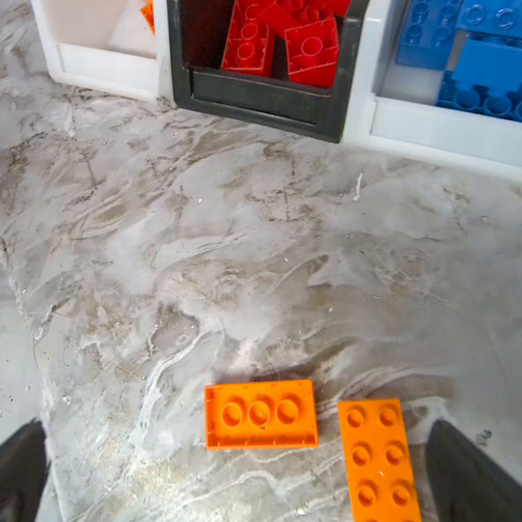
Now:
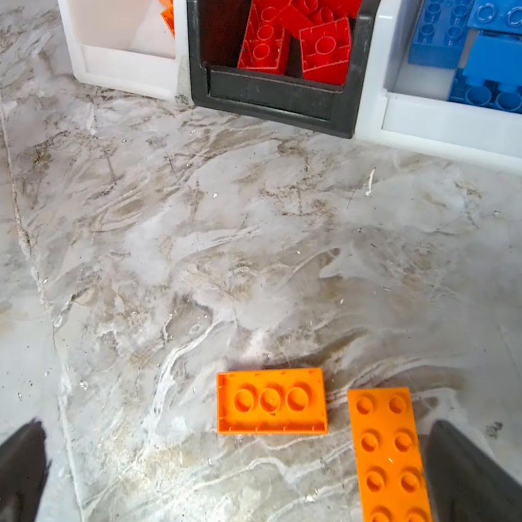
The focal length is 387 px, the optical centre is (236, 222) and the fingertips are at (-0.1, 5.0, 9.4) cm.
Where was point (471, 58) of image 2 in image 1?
[459, 62]
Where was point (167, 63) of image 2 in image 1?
[148, 63]
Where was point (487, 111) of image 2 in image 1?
[476, 117]
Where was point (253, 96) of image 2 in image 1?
[237, 98]
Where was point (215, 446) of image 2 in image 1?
[204, 460]
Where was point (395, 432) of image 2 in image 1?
[386, 444]
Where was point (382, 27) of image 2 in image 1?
[370, 30]
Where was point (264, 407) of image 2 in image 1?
[253, 421]
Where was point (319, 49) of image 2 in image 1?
[306, 51]
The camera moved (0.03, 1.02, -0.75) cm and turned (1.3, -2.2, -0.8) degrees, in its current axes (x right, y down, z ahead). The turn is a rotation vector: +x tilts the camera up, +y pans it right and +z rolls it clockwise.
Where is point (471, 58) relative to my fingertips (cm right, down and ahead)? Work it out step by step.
Same point in image 1: (459, 62)
Lens distortion: small, but non-square pixels can throw off triangulation
Estimated depth ≈ 20.8 cm
Right of the camera ≈ 12.7 cm
Down from the camera ≈ -8.3 cm
Offset = (right, down, depth) - fingertips = (12.7, -8.3, 20.8) - (-0.1, 5.0, 9.4) = (12.8, -13.3, 11.4) cm
Between the fingers? no
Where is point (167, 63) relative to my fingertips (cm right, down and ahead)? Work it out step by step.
Same point in image 1: (148, 63)
Lens distortion: small
Corrected for the turn = (148, 63) rotated by (-1.3, 2.2, 0.8) degrees = (166, 73)
Parallax in y = 73 - 63 = 10 px
Pixels from centre = 73 - 222 = -149 px
Depth = (focal length · move down - pixels from centre · move ahead) / parallax = (387 · 1.02 - (-149) · (-0.75)) / 10 = (394.74 - 111.75) / 10 = 282.99 / 10 = 28.3 cm
Right of the camera ≈ -5.0 cm
Down from the camera ≈ -10.9 cm
Offset = (right, down, depth) - fingertips = (-5.0, -10.9, 28.3) - (-0.1, 5.0, 9.4) = (-4.9, -15.9, 18.9) cm
Between the fingers? no
